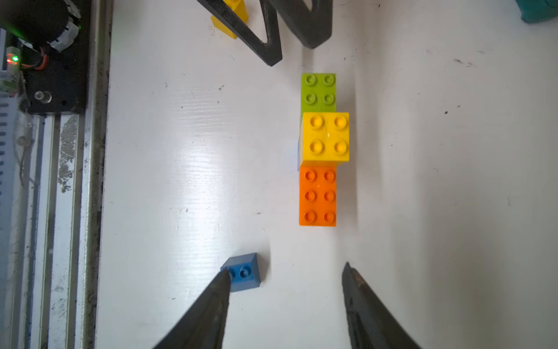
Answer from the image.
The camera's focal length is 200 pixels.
A string stretched from the point at [157, 182] to the point at [412, 96] would measure 31.8 centimeters.
Seen from the camera, the point at [412, 96] lies at a depth of 23.5 centimeters.
From the viewpoint of this photo, the point at [157, 182] is 22.9 centimeters away.
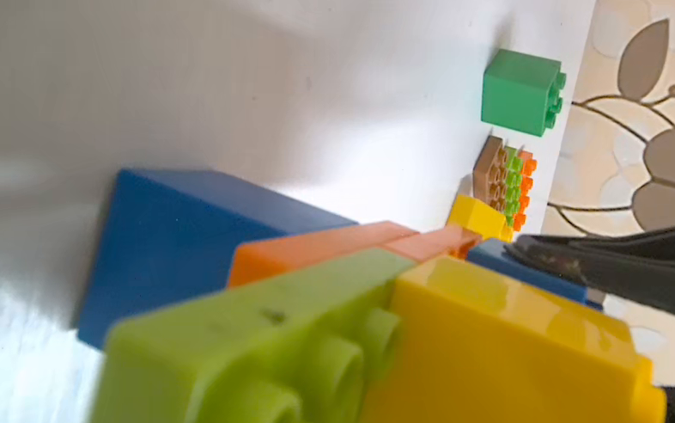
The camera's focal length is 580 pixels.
A string stretched from the point at [10, 323] to the point at [428, 64] would measure 17.6 centimeters.
Seen from the camera, the point at [601, 192] lies at a depth of 77.0 centimeters.
From the viewpoint of this photo, the point at [97, 174] is 11.3 centimeters away.
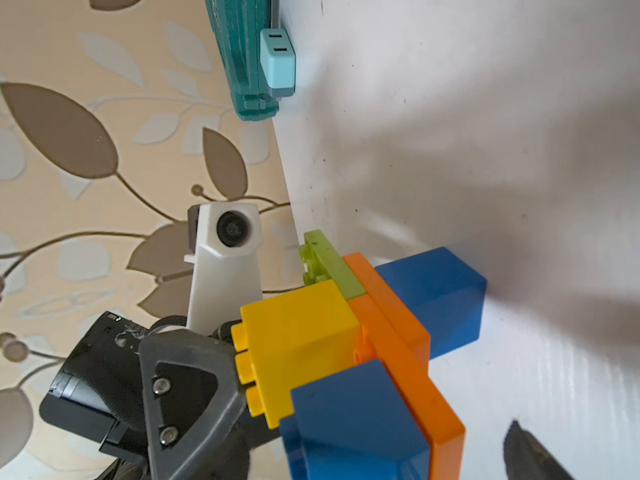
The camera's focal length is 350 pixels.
A string stretched from the point at [380, 108] to the point at [246, 235] would measure 11.0 centimeters.
Seen from the camera, the point at [505, 11] lies at a depth of 10.1 centimeters.
From the viewpoint of this photo, the point at [188, 465] is 15.4 centimeters away.
